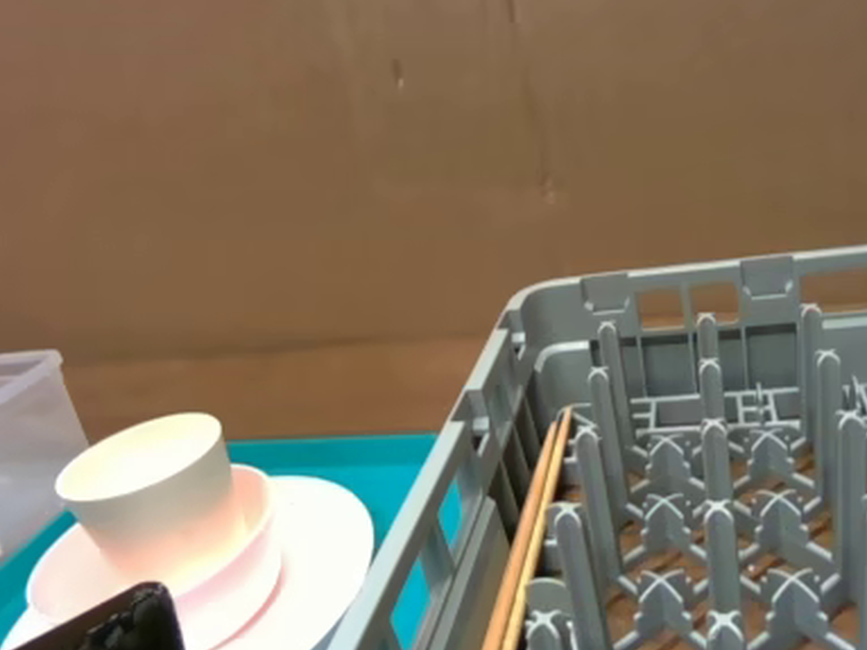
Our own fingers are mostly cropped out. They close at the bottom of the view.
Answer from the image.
Measure the sideways offset of the thin wooden stick at (551, 456) from the jaws.
Answer: 0.01 meters right.
I'd like the distance from the camera to the large teal serving tray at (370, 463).
Answer: 0.49 meters, roughly.
am i left of the large teal serving tray
True or false?
Answer: False.
How far forward, along the gripper's axis, is the thin wooden stick at (551, 456) from the tips of the jaws?
Answer: Close to 0.29 meters.
